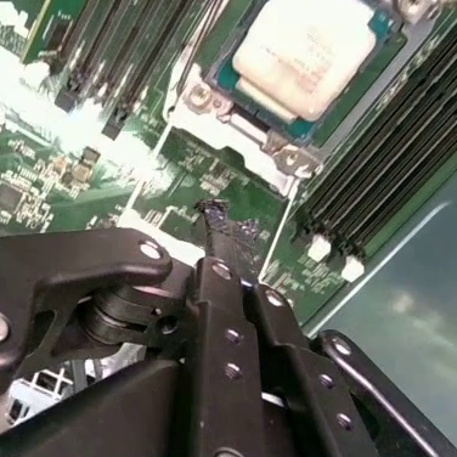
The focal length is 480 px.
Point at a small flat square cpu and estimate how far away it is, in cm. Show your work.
Location: (310, 48)
Opposite edges: (260, 13), (350, 78)
Span in the image = sqrt((350 - 260)^2 + (78 - 13)^2) = 111 px
Physical span: about 4.3 cm
Depth = focal length * physical span / span in the image = 480 * 4.3 / 111 = 18.6 cm
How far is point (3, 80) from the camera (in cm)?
19.5
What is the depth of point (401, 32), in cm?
18.2
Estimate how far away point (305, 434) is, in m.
0.084
